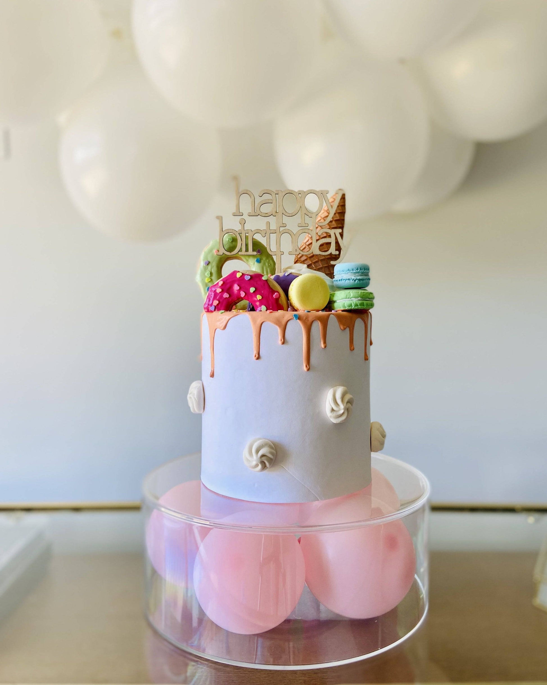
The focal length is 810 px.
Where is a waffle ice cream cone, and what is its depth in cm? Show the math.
Location: (320, 233)
Endpoints: (313, 269), (343, 193)
Span in the image = √((343 − 313)² + (269 − 193)²) = 82 px
Real span ≈ 8.5 cm
Depth = focal length × real span ÷ span in the image = 810 × 8.5 ÷ 82 = 84.0 cm
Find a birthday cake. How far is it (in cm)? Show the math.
Location: (284, 354)
Endpoints: (284, 192), (286, 502)
Span in the image = √((286 − 284)² + (502 − 192)²) = 310 px
Real span ≈ 29.3 cm
Depth = focal length × real span ÷ span in the image = 810 × 29.3 ÷ 310 = 76.6 cm
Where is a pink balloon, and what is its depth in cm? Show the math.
Location: (360, 568)
Endpoints: (305, 573), (415, 563)
Span in the image = √((415 − 305)² + (573 − 563)²) = 110 px
Real span ≈ 10.0 cm
Depth = focal length × real span ÷ span in the image = 810 × 10.0 ÷ 110 = 73.6 cm
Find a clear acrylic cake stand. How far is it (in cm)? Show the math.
Location: (295, 521)
Endpoints: (147, 560), (427, 581)
Span in the image = √((427 − 147)² + (581 − 560)²) = 281 px
Real span ≈ 26.0 cm
Depth = focal length × real span ÷ span in the image = 810 × 26.0 ÷ 281 = 74.9 cm
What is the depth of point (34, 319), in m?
1.19
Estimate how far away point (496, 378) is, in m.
1.20
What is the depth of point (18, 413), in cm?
120.8
